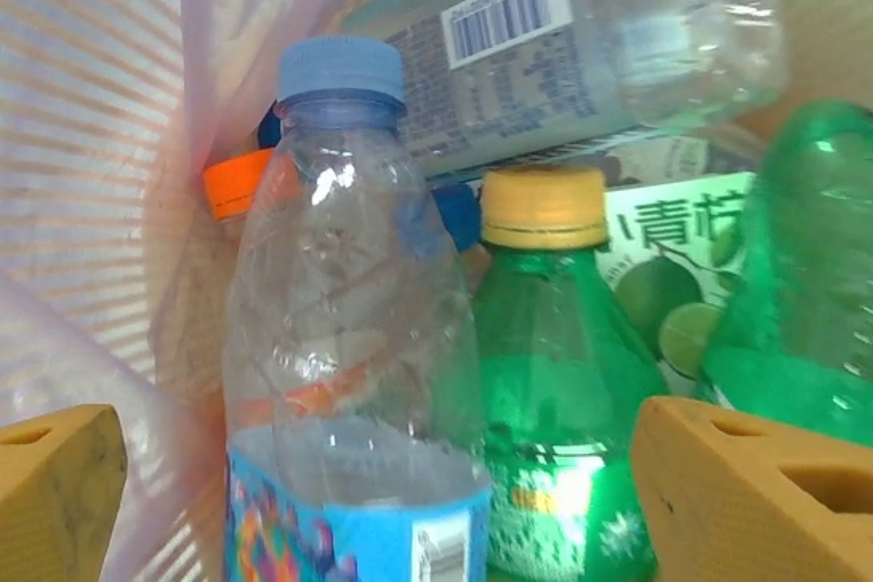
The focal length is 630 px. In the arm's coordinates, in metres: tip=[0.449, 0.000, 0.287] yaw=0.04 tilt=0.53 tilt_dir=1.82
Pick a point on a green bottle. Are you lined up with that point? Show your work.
Green bottle: pixel (556, 366)
Going straight down, the gripper lands at: (402, 373)
Error right in the image: about 0.035 m
Error up in the image: about -0.001 m
Image right, in the arm's axes = (cos(yaw), sin(yaw)) = (cos(0.04), sin(0.04)) = (0.999, 0.040)
Image up, in the arm's axes = (-sin(yaw), cos(yaw)) = (-0.040, 0.999)
Move = error right * image right + error up * image up = 0.035 * (0.999, 0.040) + (-0.001) * (-0.040, 0.999) = (0.035, 0.000) m
Target = tip + move = (0.449, 0.000) + (0.035, 0.000) = (0.484, 0.000) m
Distance to move = sqrt(0.035^2 + 0.000^2) = 0.035 m
Lined up (within 0.02 m)? 0.035 >= 0.02, so no
